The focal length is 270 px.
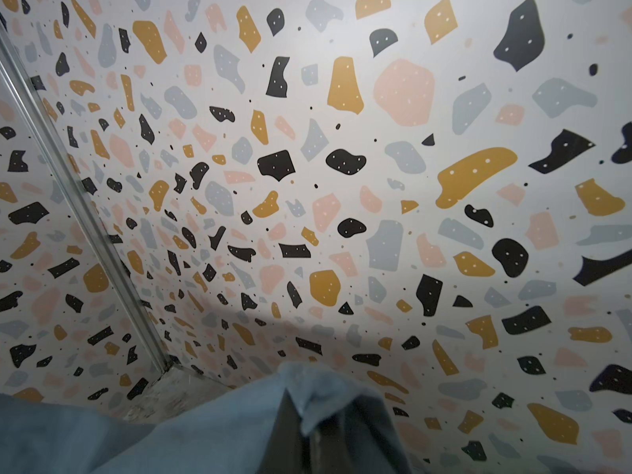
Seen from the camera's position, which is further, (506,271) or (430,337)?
(430,337)

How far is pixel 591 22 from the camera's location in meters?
0.196

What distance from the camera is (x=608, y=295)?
0.853 ft

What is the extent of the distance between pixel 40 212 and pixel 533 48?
0.828 m

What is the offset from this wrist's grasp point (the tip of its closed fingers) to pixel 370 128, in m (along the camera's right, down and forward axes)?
(0.063, -0.160, 0.194)

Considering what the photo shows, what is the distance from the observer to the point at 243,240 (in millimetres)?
444

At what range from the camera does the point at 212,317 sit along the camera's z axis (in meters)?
0.584

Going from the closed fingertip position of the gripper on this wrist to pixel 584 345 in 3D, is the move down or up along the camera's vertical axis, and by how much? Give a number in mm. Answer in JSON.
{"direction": "down", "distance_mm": 55}

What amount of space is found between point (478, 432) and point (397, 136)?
0.410 metres

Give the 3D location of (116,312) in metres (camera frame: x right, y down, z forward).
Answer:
(-0.522, 0.184, 0.677)

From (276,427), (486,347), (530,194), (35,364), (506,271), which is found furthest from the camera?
(35,364)

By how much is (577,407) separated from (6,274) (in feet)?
3.083

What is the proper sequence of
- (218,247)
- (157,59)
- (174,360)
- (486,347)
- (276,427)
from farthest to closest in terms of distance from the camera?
(174,360) → (218,247) → (157,59) → (486,347) → (276,427)

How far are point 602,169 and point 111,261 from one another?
0.859m

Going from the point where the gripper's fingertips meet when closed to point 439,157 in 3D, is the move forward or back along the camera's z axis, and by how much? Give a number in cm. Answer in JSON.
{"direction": "forward", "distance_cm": 17.8}

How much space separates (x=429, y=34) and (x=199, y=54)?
276mm

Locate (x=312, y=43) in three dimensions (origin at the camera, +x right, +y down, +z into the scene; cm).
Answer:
(-0.4, -19.1, 27.9)

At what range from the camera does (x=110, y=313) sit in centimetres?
66.4

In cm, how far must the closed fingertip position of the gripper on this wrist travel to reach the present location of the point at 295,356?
45.5

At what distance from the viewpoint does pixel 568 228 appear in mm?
252

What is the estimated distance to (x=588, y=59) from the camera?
20.4 centimetres

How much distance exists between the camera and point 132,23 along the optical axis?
0.356m

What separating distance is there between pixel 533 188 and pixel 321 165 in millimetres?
212

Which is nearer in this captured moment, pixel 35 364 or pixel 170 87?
pixel 170 87

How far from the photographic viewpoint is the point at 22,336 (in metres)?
0.530

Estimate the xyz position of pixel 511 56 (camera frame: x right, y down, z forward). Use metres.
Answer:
(0.158, -0.138, 0.221)

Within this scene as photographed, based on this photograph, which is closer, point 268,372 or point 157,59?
point 157,59
